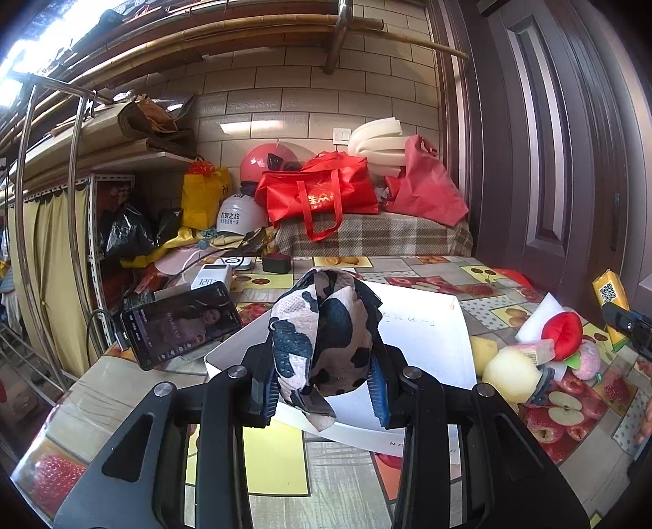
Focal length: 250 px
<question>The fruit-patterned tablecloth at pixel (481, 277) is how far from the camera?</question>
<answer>Depth: 0.60 meters.</answer>
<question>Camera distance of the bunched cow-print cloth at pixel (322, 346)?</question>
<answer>Looks like 0.08 meters.</answer>
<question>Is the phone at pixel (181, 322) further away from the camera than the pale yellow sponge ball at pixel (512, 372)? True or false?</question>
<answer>True</answer>
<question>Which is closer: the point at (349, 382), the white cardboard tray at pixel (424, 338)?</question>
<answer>The point at (349, 382) is the nearer one.</answer>
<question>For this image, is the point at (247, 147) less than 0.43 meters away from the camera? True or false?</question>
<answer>False</answer>
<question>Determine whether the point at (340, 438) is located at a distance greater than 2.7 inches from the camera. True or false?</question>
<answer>True</answer>
